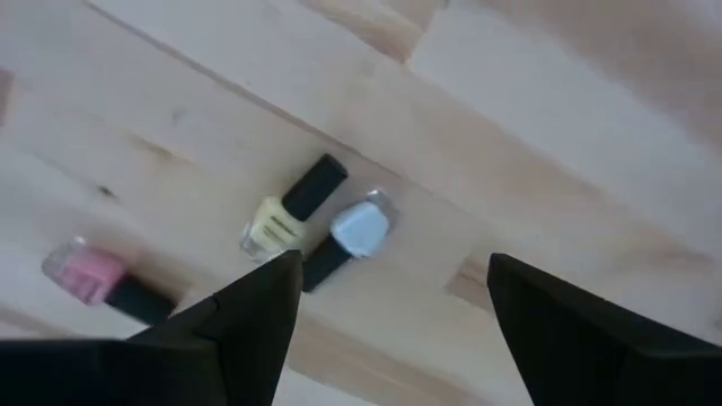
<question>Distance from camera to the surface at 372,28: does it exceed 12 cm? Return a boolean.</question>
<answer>True</answer>
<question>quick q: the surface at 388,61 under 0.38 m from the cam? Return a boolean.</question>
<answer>True</answer>
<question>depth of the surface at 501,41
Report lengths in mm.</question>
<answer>157 mm from the camera.</answer>
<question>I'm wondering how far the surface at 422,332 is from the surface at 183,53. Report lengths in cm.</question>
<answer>approx 18.3 cm</answer>
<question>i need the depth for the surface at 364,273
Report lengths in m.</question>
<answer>0.193 m from the camera.</answer>
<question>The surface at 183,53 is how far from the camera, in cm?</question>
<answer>The surface at 183,53 sits about 15.4 cm away.</answer>
